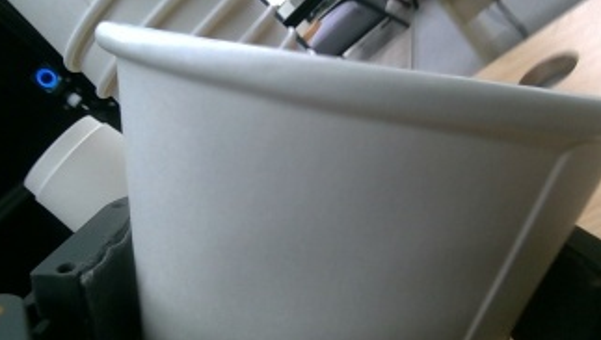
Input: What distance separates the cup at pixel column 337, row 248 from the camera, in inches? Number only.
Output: 2.0
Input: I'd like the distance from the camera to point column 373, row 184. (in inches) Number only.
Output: 1.9
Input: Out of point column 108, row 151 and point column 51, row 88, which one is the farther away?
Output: point column 51, row 88
